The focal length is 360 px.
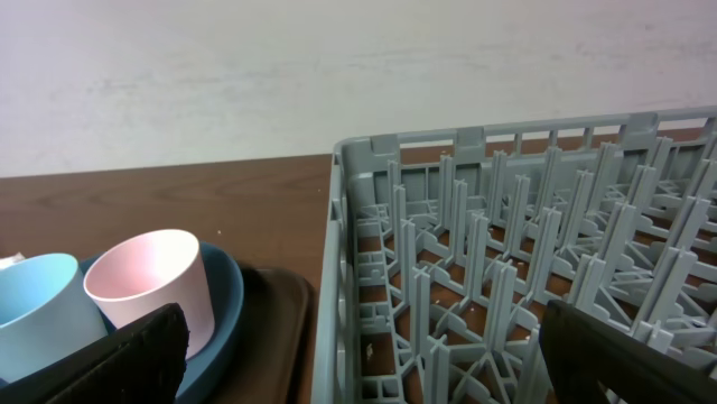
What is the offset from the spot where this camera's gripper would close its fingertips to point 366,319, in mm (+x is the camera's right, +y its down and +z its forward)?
(9, 59, 194)

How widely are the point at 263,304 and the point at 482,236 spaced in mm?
197

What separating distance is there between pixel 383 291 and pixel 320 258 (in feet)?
0.292

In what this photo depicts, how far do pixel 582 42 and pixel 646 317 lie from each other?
0.429 meters

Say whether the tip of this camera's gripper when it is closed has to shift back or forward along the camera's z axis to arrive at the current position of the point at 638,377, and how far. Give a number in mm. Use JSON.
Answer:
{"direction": "back", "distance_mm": 31}

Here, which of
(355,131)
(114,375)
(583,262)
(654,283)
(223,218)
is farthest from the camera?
(355,131)

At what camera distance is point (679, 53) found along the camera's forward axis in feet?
1.747

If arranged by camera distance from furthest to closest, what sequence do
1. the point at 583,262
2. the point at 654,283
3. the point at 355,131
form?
the point at 355,131 > the point at 654,283 > the point at 583,262

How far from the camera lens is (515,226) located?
1.130 feet

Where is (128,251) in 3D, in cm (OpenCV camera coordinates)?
(-17.4, 4.0, 27.7)

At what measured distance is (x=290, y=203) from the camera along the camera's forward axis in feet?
1.597

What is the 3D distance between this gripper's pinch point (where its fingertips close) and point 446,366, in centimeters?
12.6

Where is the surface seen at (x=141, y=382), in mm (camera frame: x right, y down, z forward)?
(-47, 40, 79)

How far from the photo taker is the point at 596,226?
0.358 m

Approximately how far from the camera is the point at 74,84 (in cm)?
56.9

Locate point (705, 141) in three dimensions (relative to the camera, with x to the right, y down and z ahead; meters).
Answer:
(0.385, -0.064, 0.396)

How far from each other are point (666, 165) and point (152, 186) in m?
0.695

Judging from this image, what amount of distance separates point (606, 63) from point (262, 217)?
0.548m

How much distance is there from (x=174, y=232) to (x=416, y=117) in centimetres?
41.1

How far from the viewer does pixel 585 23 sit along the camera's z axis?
513 mm

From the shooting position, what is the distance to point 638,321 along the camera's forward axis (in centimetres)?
26.1

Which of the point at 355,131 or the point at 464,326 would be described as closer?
the point at 464,326

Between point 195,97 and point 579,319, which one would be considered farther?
point 195,97

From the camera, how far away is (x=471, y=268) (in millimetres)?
291

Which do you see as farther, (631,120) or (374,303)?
(631,120)

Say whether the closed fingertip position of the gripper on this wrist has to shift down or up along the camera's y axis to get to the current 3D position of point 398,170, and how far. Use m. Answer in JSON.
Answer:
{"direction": "up", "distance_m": 0.069}

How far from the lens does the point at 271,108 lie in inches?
22.81
